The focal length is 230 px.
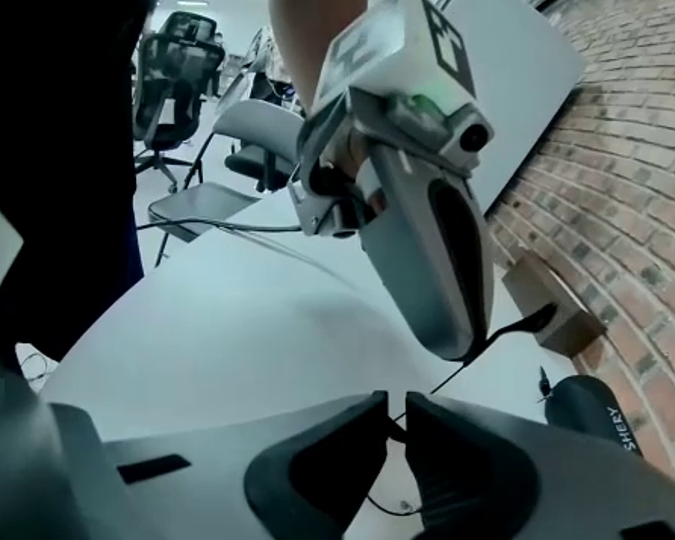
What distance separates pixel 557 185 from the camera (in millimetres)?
460

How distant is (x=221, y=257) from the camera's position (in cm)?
21.1

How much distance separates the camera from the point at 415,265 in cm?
8.9

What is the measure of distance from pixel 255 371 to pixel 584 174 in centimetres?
80.6

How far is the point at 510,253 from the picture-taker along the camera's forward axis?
588 millimetres

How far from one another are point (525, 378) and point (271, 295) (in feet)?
1.014

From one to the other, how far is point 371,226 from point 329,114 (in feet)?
0.187

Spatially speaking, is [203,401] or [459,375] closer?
[203,401]

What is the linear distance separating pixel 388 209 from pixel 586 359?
1.625ft

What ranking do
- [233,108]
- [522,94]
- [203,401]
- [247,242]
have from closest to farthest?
[203,401] < [247,242] < [522,94] < [233,108]

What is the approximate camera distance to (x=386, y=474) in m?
0.109

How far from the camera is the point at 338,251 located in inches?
11.16

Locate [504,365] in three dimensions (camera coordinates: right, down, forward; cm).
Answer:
(19.9, 11.9, 21.6)

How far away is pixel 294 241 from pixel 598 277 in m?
0.570

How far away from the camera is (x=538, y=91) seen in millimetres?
441

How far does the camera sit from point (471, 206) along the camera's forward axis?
125mm

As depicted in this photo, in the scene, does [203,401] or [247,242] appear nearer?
[203,401]

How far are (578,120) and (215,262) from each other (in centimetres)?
102.2

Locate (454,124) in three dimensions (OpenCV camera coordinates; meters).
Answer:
(0.060, -0.082, 0.103)

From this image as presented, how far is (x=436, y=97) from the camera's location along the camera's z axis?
0.317 feet

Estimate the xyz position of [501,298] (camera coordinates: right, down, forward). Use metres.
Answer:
(0.309, 0.054, 0.358)

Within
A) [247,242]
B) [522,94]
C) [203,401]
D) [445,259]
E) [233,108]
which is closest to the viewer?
[445,259]

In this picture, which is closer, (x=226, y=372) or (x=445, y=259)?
(x=445, y=259)
